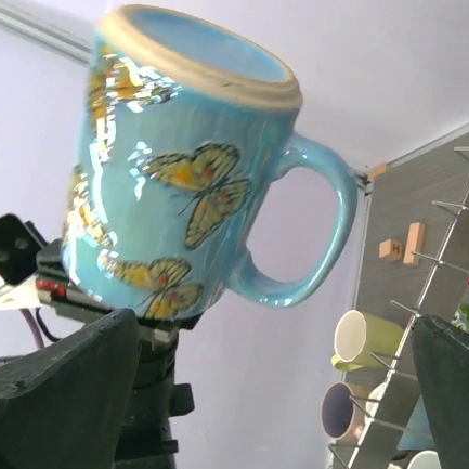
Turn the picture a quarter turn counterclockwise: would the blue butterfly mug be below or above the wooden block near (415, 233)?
below
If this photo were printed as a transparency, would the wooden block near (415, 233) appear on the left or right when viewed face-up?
right
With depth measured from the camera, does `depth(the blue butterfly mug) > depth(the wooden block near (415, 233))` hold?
no
